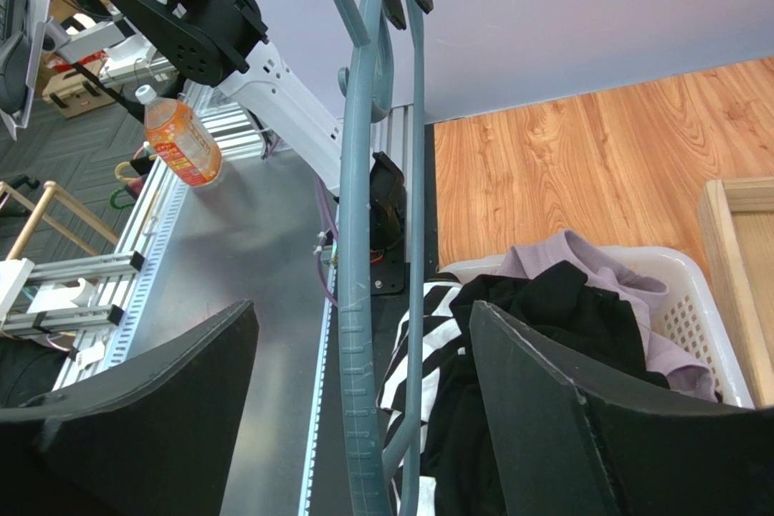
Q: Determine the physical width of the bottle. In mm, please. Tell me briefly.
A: The bottle: about 99 millimetres.
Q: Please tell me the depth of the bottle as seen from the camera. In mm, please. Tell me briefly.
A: Its depth is about 829 millimetres.
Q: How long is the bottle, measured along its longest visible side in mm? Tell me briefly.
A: Somewhere around 205 millimetres.
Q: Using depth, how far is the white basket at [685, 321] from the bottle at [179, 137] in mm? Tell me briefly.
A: approx 802 millimetres
